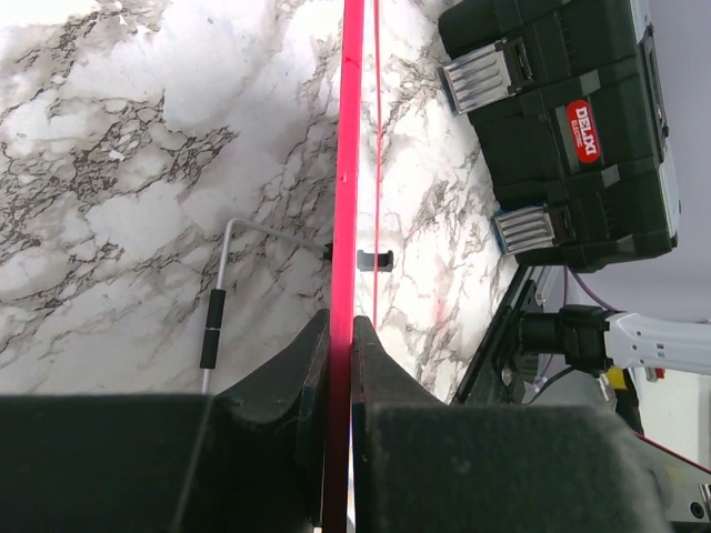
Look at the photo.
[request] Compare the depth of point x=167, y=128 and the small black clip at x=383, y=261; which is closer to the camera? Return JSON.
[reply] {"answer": "point x=167, y=128"}
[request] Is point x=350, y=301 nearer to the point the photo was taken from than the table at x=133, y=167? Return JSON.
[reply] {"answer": true}
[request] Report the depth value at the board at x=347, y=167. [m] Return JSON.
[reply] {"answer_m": 0.125}
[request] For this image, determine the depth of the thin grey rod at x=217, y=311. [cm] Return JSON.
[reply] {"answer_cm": 29.9}
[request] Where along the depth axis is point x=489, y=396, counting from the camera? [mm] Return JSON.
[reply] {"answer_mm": 591}
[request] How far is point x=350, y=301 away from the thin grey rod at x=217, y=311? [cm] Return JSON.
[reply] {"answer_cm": 20.4}
